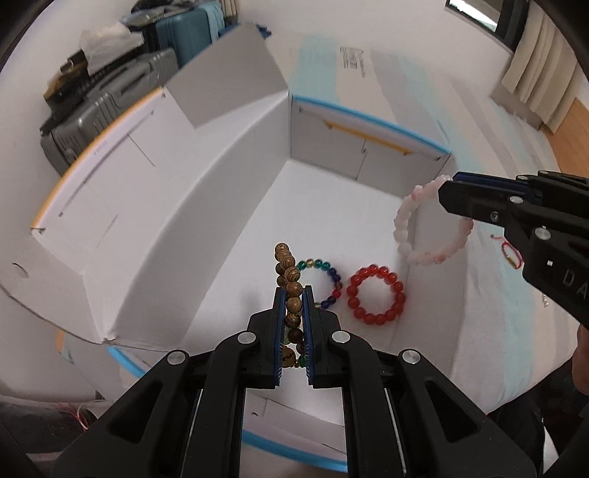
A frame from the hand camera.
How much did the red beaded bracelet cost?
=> I can't tell what the red bracelet cost from this photo.
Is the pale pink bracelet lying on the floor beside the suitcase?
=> No, the pale pink bracelet is up by the black gripper on the right, not on the floor beside the suitcase.
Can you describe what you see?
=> I see an open white box on a striped bed with red and multicolored beaded bracelets inside, a brown beaded one held in my gripper, a pale pink one at another black gripper on the right, and suitcases in the background.
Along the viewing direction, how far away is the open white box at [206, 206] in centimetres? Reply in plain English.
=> The camera is 19.5 cm from the open white box at [206, 206].
